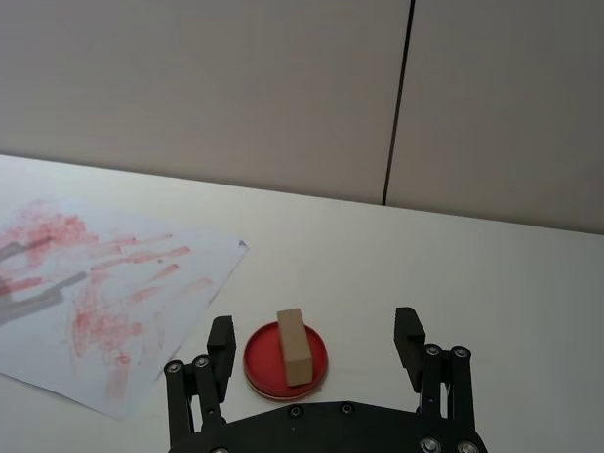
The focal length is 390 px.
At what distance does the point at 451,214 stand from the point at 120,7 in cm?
45.6

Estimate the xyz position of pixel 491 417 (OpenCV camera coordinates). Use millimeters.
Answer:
(133, 134, 267)

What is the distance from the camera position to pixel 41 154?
0.602 meters

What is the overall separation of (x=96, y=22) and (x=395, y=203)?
0.422 metres

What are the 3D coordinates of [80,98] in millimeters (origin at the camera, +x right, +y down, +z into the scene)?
(-303, -176, 522)

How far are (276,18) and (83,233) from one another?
1.041ft

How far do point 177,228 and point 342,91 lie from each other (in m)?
0.243

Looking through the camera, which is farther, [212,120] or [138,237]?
[212,120]

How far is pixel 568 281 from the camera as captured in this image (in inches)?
14.80

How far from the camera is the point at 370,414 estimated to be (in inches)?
4.23

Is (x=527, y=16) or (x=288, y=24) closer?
(x=527, y=16)

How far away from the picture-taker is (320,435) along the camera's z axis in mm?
102

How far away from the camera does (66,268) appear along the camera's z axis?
1.269 ft

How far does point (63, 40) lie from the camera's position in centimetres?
47.9

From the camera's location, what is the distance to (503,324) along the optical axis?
1.099 ft

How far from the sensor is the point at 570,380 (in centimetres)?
29.0

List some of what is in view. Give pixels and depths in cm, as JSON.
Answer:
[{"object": "stamp", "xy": [295, 346], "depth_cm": 26.4}]

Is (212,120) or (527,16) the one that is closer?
(527,16)
